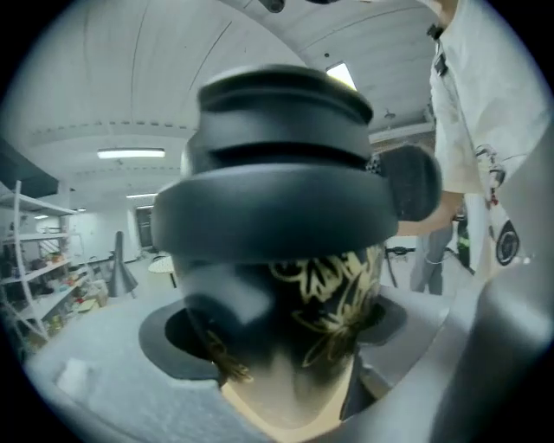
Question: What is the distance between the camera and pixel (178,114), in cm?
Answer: 127.7 cm

